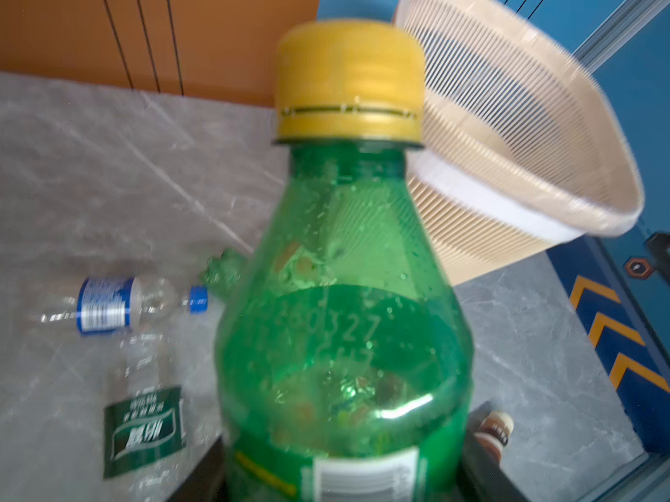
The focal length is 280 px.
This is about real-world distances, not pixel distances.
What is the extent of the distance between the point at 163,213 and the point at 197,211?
0.042 m

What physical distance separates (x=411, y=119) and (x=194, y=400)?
14.66 inches

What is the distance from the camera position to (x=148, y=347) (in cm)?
30.8

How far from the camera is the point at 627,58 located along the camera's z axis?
533mm

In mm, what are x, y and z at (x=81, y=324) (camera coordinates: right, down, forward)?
(-244, 66, 286)

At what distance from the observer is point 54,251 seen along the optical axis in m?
0.348

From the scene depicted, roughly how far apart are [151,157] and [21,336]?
0.253 metres

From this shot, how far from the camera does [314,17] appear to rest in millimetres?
437

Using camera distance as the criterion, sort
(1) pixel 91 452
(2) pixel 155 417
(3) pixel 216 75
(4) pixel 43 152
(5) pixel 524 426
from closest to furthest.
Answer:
(2) pixel 155 417 < (1) pixel 91 452 < (4) pixel 43 152 < (5) pixel 524 426 < (3) pixel 216 75

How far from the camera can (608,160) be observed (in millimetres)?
260

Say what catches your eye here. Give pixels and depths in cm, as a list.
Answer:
- yellow cap (349, 83): 5.8 cm

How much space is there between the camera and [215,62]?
18.50 inches

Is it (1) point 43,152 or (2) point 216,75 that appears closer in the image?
(1) point 43,152

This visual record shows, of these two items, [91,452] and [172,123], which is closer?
[91,452]

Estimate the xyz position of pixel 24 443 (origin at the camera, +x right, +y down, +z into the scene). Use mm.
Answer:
(-290, 169, 281)

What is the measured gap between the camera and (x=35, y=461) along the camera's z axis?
278mm

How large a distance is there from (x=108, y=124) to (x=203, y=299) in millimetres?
306

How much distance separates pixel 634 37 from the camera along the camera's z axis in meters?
0.521
